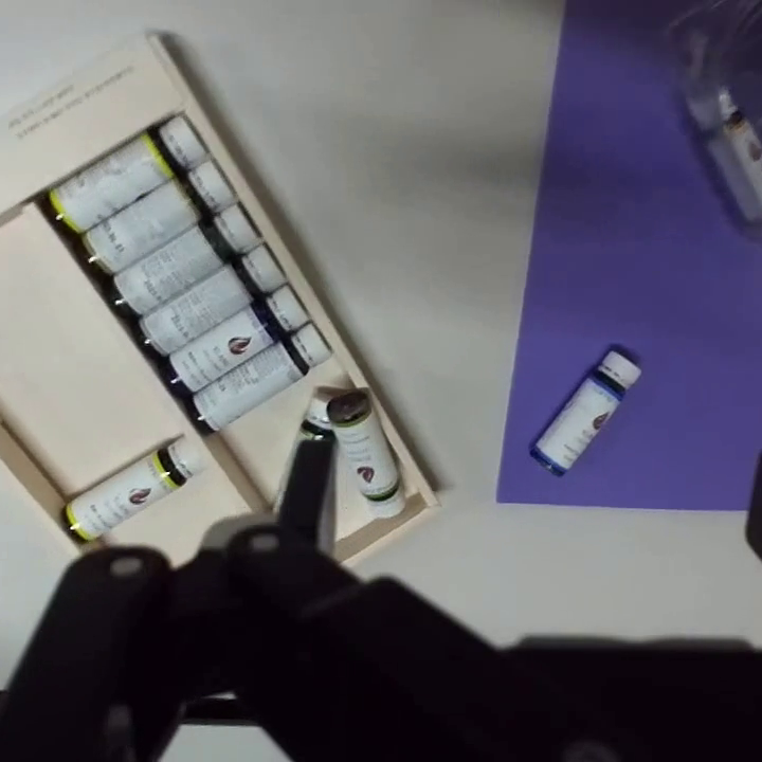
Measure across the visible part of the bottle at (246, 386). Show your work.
Physical span ≈ 7.9 cm
Edges: (193, 420), (322, 339)
Apparent span = √((322 - 193)² + (420 - 339)²) = 152 px
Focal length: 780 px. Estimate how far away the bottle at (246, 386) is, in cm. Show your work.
Depth = focal length × physical span / apparent span = 780 × 7.9 / 152 = 40.5 cm
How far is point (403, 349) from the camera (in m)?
0.44
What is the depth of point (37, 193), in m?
0.37
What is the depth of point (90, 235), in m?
0.38
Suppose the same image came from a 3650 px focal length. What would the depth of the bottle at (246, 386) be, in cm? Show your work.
Depth = focal length × physical span / apparent span = 3650 × 7.9 / 152 = 189.7 cm
